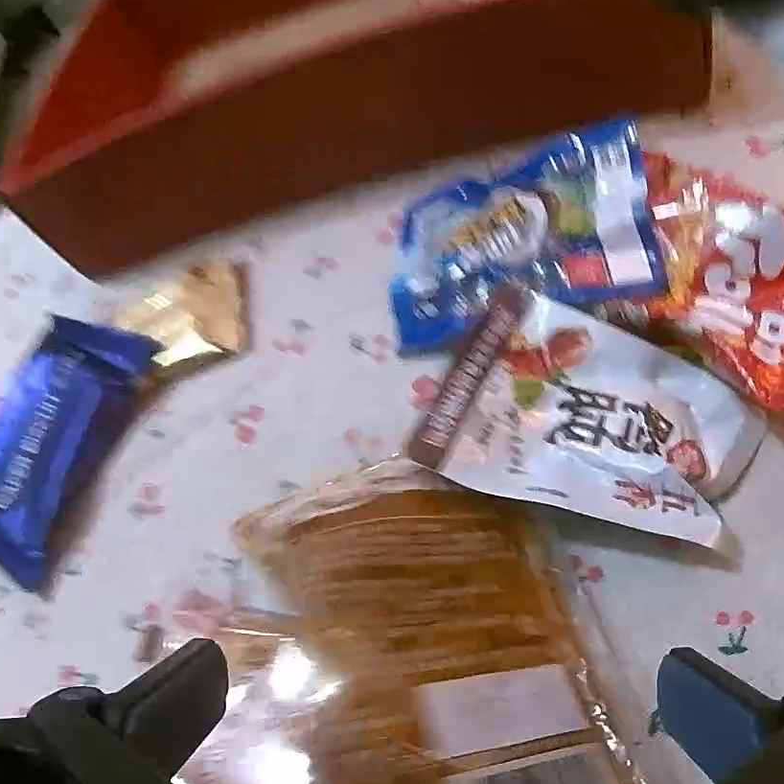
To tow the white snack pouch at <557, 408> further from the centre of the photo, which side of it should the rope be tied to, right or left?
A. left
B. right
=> B.
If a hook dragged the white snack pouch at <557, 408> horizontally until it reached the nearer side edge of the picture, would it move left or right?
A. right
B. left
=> A.
